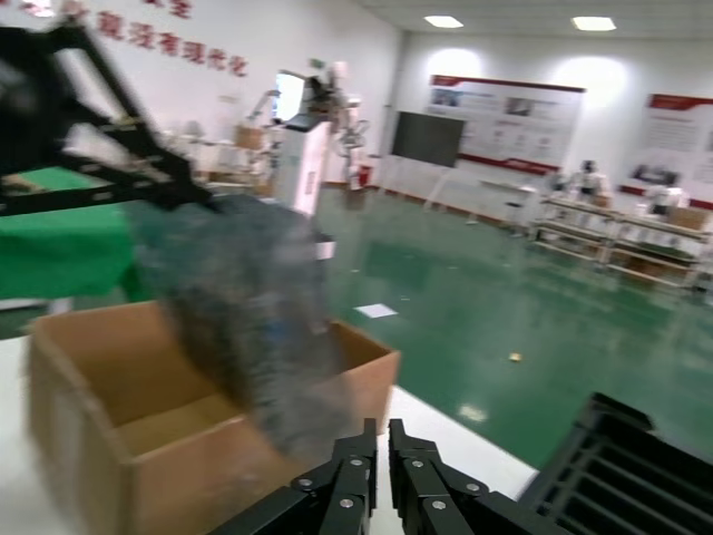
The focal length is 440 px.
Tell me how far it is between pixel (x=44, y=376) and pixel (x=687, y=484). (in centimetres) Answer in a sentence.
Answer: A string stretched from pixel (x=44, y=376) to pixel (x=687, y=484) would measure 64 centimetres.
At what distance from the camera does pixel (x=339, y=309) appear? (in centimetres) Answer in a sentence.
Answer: From the viewpoint of this photo, pixel (x=339, y=309) is 299 centimetres away.
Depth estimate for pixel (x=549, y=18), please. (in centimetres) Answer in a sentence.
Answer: In camera coordinates, pixel (x=549, y=18) has a depth of 591 centimetres.
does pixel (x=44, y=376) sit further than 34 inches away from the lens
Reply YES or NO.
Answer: NO.
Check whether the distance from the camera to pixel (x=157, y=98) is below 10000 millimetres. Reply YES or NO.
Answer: YES.
